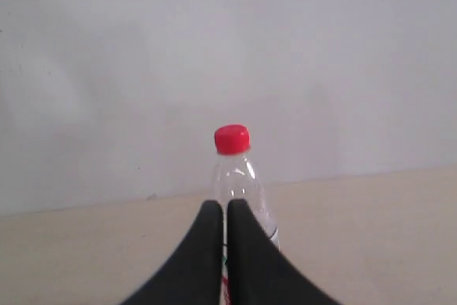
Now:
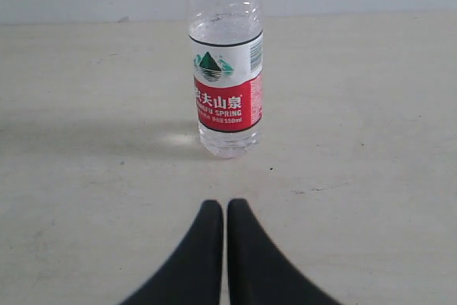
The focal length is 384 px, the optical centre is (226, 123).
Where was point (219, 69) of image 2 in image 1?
hidden
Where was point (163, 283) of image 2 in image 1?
on the gripper
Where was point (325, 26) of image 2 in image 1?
[334, 187]
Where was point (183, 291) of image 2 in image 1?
on the gripper
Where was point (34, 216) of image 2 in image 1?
out of view
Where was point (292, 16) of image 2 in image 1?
[303, 180]
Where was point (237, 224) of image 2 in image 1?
on the gripper
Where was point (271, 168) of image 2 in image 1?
out of view
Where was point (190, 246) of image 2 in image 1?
on the gripper
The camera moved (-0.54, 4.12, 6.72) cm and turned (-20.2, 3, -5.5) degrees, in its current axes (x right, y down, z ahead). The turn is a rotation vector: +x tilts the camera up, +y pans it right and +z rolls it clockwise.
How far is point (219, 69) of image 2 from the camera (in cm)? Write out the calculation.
Match in image 1: hidden, so can't triangulate
Depth by eye ≈ 32.9 cm
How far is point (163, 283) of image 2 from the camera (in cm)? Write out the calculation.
Match in image 1: it moves with the camera, so can't triangulate
Depth by eye ≈ 7.4 cm
